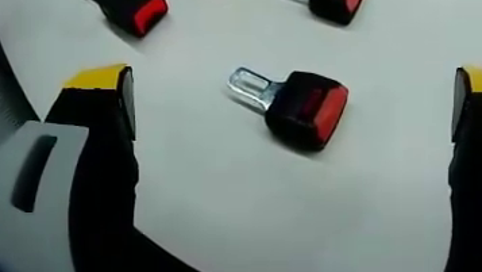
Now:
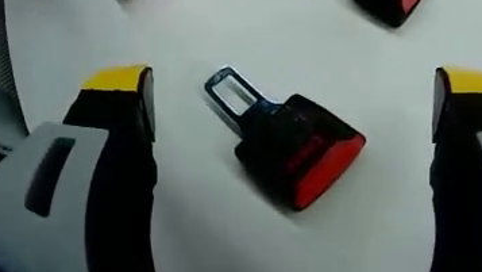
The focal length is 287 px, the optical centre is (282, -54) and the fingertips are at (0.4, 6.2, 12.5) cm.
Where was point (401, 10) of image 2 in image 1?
[348, 12]
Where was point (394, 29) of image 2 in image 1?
[345, 26]
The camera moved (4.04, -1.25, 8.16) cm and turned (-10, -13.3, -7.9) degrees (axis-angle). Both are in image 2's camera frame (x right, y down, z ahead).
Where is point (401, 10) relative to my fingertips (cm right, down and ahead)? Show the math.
In image 1: (348, 12)
Lens distortion: noticeable, but triangulation still works here
With the camera's turn undone = (348, 12) rotated by (10, 13.3, 7.9) degrees = (413, -23)
Shift in y = -23 - 10 = -33 px
Pixels from centre = -23 - (-54) = 31 px
Depth = (focal length × move down - pixels from centre × move ahead) / shift = (287 × (-1.25) - 31 × 8.16) / (-33) = (-358.75 - 252.96) / (-33) = -611.71 / (-33) = 18.5 cm
Right of the camera ≈ 8.4 cm
Down from the camera ≈ 4.4 cm
From the fingertips = (right, down, depth) - fingertips = (8.4, 4.4, 18.5) - (0.4, 6.2, 12.5) = (8.0, -1.8, 6.0) cm
Between the fingers? no
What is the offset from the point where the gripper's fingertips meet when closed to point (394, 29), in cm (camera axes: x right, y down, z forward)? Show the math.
In image 1: (345, 26)
Lens distortion: noticeable, but triangulation still works here
With the camera's turn undone = (345, 26) rotated by (10, 13.3, 7.9) degrees = (407, -9)
Shift in y = -9 - 29 = -38 px
Pixels from centre = -9 - (-54) = 45 px
Depth = (focal length × move down - pixels from centre × move ahead) / shift = (287 × (-1.25) - 45 × 8.16) / (-38) = (-358.75 - 367.2) / (-38) = -725.95 / (-38) = 19.1 cm
Right of the camera ≈ 8.2 cm
Down from the camera ≈ 6.0 cm
From the fingertips = (right, down, depth) - fingertips = (8.2, 6.0, 19.1) - (0.4, 6.2, 12.5) = (7.8, -0.2, 6.6) cm
Between the fingers? no
